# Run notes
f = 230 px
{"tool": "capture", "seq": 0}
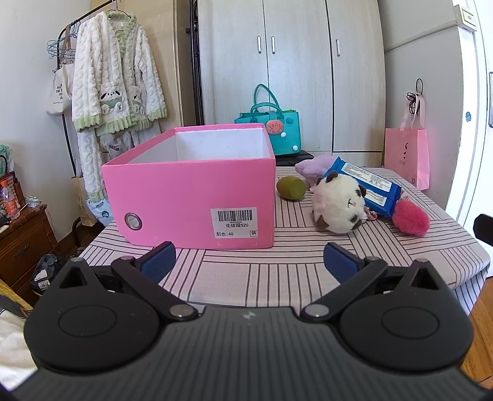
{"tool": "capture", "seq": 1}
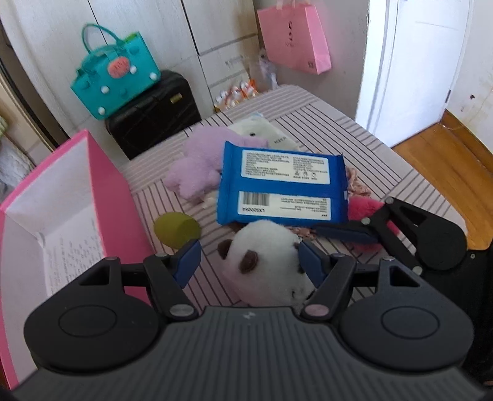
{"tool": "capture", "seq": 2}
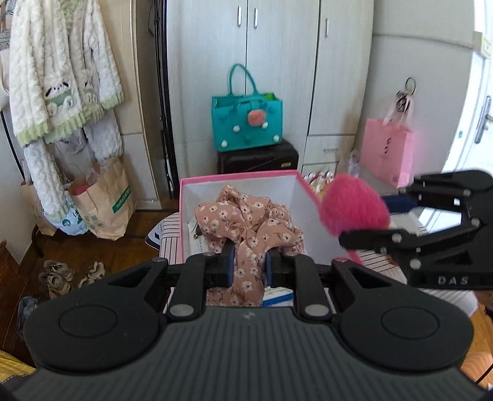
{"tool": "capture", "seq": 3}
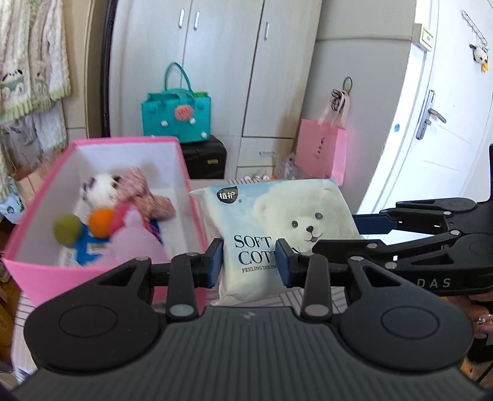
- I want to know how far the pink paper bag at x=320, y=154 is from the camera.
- The pink paper bag at x=320, y=154 has a depth from the camera of 40 inches.
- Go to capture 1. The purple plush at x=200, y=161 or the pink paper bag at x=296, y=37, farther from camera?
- Of the purple plush at x=200, y=161 and the pink paper bag at x=296, y=37, the more distant from the viewpoint is the pink paper bag.
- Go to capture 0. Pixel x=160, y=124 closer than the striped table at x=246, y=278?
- No.
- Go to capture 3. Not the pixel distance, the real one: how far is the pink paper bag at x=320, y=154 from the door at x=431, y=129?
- Between the pink paper bag at x=320, y=154 and the door at x=431, y=129, the distance is 21 inches.
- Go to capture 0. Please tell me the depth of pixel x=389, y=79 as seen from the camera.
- Looking through the camera, pixel x=389, y=79 is about 41 inches away.
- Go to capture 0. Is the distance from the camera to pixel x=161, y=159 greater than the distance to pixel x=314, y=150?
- No.
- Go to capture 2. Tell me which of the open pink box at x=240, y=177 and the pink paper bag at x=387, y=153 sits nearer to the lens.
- From the camera's viewpoint, the closer of the open pink box at x=240, y=177 and the pink paper bag at x=387, y=153 is the open pink box.
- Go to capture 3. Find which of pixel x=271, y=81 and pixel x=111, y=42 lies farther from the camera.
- Comparing pixel x=271, y=81 with pixel x=111, y=42, the object at greater depth is pixel x=271, y=81.
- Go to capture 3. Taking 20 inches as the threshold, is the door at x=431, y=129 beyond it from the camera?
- Yes.
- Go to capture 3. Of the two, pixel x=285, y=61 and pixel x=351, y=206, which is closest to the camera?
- Of pixel x=285, y=61 and pixel x=351, y=206, the shallower in depth is pixel x=351, y=206.
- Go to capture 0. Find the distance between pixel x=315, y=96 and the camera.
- Pixel x=315, y=96 has a depth from the camera of 44 inches.
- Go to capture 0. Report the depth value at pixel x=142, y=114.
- In camera coordinates, pixel x=142, y=114 has a depth of 42 inches.
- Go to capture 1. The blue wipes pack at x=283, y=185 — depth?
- The camera sees the blue wipes pack at x=283, y=185 at a depth of 9 inches.
